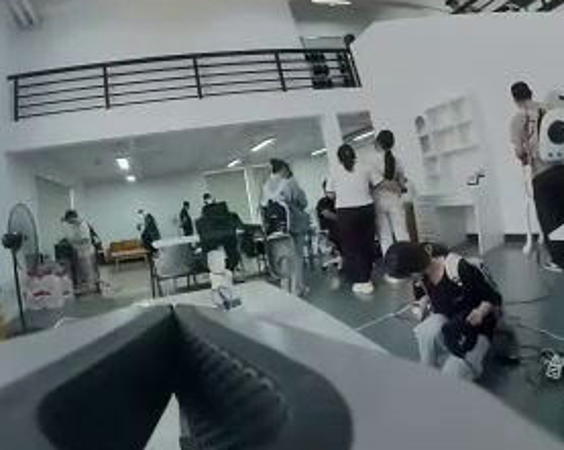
Prompt: I want to know how far pixel (153,94) is from the camera. (Unit: meters)
Response: 4.07

Prompt: Any idea how far pixel (104,55) is from pixel (153,94)? (Unit: meters)
Response: 1.05

Prompt: Estimate the camera's range to pixel (442,161). (Unit: meters)
Response: 4.18

Prompt: Tell me the distance between the camera and pixel (104,55). (Unit: meters)
Response: 3.69

Prompt: How far does the camera sit from pixel (90,1)? (Unit: meters)
Response: 3.48

Prompt: Estimate depth: pixel (102,98). (Unit: meters)
Response: 3.77

Prompt: How far do you reckon pixel (90,1) is from pixel (139,3)? (Unit: meters)
Response: 0.87

